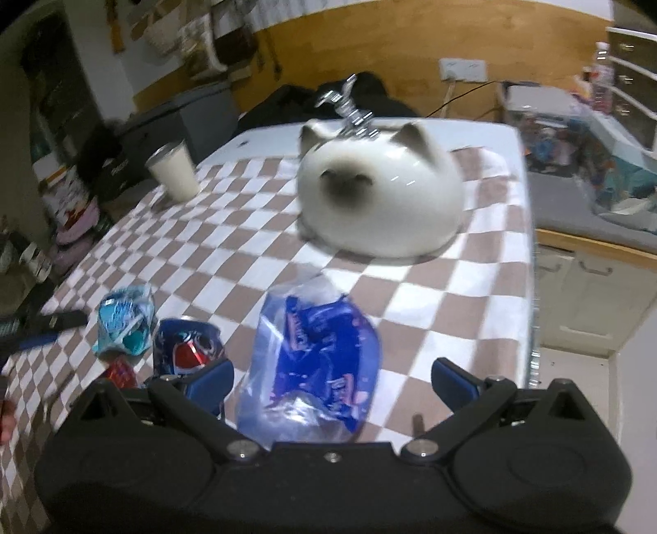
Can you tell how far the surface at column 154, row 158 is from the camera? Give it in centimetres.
~45.0 centimetres

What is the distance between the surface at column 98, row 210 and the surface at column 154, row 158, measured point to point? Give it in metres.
~1.749 metres

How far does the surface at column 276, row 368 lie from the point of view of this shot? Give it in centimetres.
~18.5 centimetres

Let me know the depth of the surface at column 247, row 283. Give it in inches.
~11.7 inches

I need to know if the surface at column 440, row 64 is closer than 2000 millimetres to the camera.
Yes

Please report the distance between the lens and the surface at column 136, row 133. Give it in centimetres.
~122.6 centimetres

